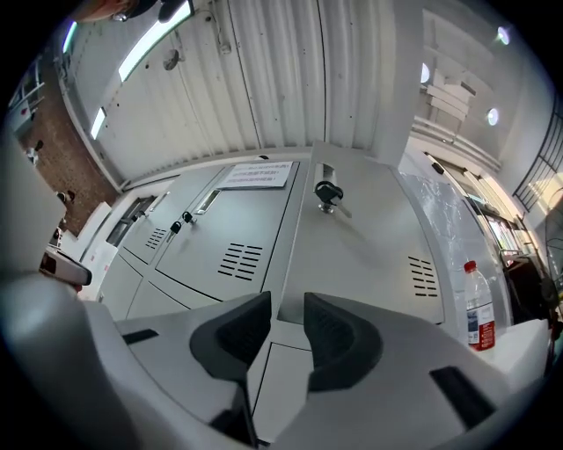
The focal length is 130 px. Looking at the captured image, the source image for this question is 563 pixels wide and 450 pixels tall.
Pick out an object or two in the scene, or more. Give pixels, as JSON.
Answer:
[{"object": "door", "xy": [361, 247]}]

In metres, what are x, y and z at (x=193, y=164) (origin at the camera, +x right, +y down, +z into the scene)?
(-1.274, -0.882, 1.549)

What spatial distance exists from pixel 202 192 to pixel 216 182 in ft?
0.194

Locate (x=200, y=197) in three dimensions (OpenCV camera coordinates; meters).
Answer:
(-0.258, -0.092, 0.360)

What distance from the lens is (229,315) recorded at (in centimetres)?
6.3

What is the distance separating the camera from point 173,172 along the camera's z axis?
1705mm

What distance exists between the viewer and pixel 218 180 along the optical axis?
1.327ft

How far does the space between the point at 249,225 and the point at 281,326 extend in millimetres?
186

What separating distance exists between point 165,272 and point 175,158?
2.499m

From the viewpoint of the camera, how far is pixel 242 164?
449 mm

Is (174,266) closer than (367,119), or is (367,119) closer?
(174,266)

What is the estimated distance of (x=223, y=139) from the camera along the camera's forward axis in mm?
1397

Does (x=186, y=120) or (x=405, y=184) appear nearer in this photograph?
(x=405, y=184)

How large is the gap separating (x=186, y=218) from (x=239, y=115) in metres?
1.505

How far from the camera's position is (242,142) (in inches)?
55.46

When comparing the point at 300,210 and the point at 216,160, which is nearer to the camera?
the point at 300,210

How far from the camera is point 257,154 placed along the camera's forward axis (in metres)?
1.347

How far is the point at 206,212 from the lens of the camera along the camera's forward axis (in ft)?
1.013
